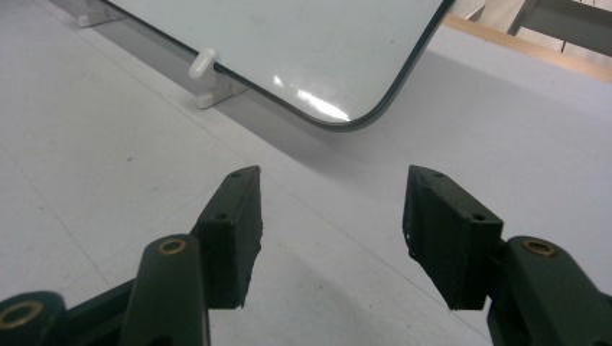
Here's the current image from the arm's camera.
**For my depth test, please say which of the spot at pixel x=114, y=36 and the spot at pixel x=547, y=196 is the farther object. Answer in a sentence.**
Between the spot at pixel x=114, y=36 and the spot at pixel x=547, y=196, the one lying at greater depth is the spot at pixel x=114, y=36.

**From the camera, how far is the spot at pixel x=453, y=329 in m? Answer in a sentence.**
Relative to the camera, the spot at pixel x=453, y=329 sits at a depth of 0.135 m.

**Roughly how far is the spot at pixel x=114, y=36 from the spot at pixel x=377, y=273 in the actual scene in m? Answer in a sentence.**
The spot at pixel x=114, y=36 and the spot at pixel x=377, y=273 sit about 0.292 m from each other.

